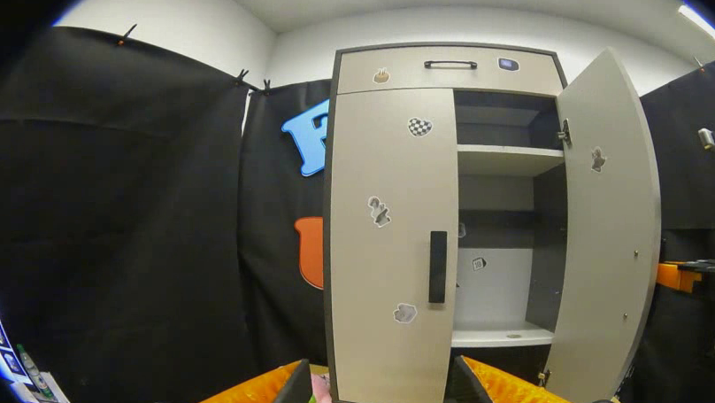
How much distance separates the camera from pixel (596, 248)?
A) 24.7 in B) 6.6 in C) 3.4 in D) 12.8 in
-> D) 12.8 in
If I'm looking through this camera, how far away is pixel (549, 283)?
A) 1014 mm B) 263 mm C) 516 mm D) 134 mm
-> C) 516 mm
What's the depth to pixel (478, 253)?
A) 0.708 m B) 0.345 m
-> A) 0.708 m
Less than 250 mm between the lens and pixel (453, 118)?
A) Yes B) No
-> B) No
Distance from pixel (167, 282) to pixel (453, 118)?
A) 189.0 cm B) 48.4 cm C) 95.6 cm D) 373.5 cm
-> C) 95.6 cm
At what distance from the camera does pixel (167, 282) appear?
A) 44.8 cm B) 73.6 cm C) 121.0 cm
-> B) 73.6 cm
